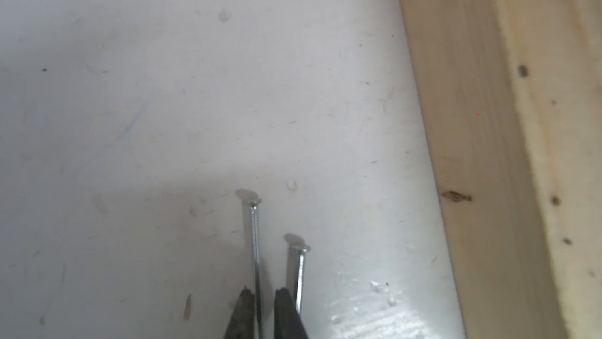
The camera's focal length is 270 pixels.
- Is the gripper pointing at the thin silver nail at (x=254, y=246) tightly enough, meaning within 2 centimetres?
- yes
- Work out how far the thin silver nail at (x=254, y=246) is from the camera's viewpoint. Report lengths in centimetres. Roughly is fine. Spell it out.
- ten centimetres
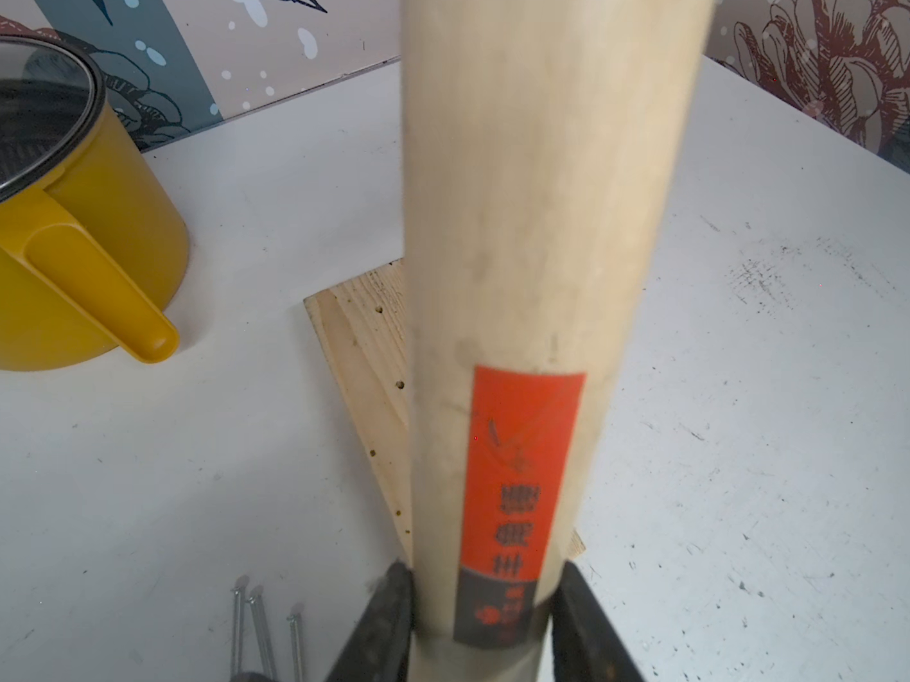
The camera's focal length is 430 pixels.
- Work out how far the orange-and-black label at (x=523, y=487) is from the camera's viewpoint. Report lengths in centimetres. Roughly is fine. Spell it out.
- six centimetres
